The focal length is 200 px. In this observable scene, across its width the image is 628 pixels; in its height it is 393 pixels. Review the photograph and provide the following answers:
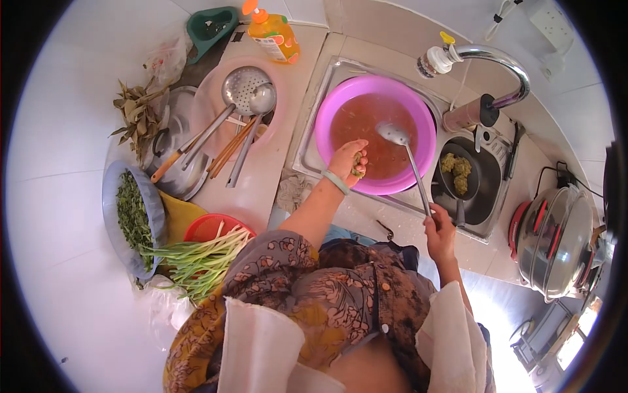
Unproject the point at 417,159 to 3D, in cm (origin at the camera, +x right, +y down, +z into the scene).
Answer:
(30.6, -9.5, 52.5)

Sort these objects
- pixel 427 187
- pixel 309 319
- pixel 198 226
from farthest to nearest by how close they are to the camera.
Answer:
pixel 198 226 → pixel 427 187 → pixel 309 319

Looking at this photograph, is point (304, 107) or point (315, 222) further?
point (304, 107)

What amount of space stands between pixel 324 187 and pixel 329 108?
0.871 feet

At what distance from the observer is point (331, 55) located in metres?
0.503

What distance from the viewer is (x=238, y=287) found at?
8.73 inches

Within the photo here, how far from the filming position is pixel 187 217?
1.999 feet

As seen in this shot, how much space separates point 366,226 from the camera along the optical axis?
22.02 inches

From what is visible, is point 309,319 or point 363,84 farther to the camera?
point 363,84

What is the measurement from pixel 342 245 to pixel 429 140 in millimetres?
390

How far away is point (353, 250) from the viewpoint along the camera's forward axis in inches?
14.94

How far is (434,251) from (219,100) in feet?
2.309

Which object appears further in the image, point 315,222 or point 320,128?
point 320,128

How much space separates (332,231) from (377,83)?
0.550m

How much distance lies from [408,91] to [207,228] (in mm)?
772

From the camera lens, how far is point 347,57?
1.627ft

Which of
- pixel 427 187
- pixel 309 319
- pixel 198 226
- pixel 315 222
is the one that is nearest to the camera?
pixel 309 319

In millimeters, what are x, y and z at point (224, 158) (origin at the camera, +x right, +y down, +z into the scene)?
(-218, -82, 464)

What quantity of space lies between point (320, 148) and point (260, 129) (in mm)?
183

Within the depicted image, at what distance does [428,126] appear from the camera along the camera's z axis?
0.489 metres

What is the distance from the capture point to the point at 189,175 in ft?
1.970

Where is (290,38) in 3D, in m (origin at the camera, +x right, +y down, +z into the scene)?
(-0.055, -0.387, 0.398)

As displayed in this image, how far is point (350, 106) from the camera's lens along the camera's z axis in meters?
0.573
